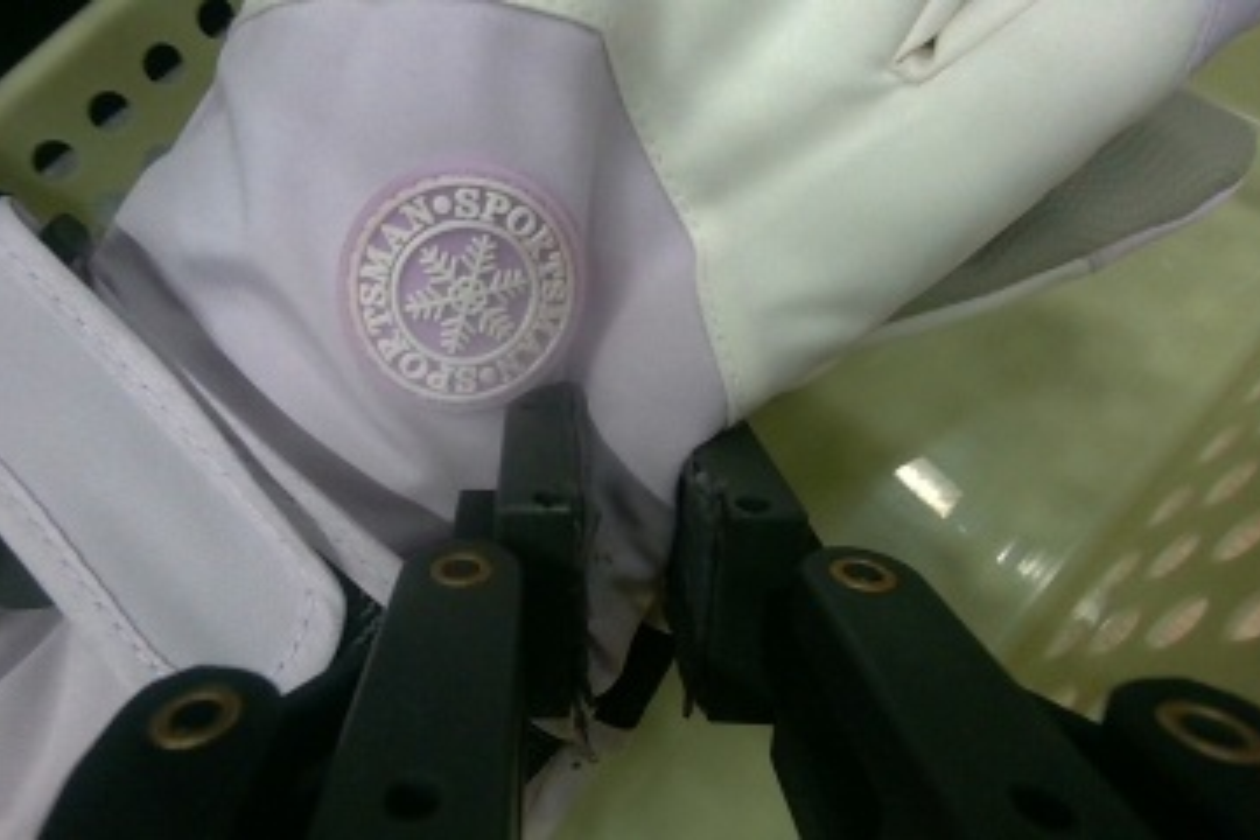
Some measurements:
If the glove were exchanged with the round snowflake badge, would the glove have to travel rightward in the camera's view?
Answer: no
The glove is not as close as the round snowflake badge to which side edge of the photo, right or left?
Answer: left
